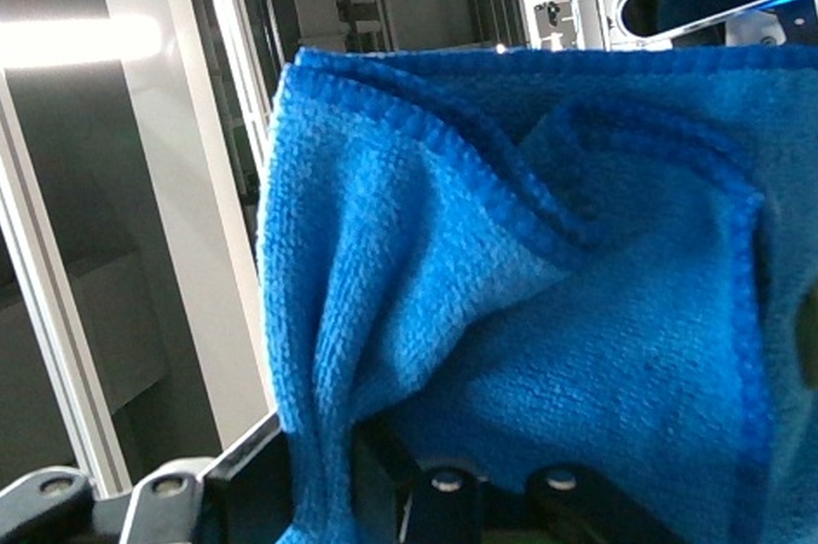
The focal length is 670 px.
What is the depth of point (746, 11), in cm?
19.4
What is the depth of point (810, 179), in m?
0.116
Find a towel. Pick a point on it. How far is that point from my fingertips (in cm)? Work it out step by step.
Where the fingertips would meet: at (327, 427), depth: about 16.4 cm
Towel: at (534, 257), depth: about 11.3 cm
Forward = object depth - fingertip depth = 11.3 - 16.4 = -5.1 cm
Right of the fingertips: about 3.8 cm
Down from the fingertips: about -4.7 cm
Distance = sqrt(forward^2 + right^2 + down^2) = sqrt((-5.1)^2 + 3.8^2 + (-4.7)^2) = 7.9 cm
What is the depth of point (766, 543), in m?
0.123
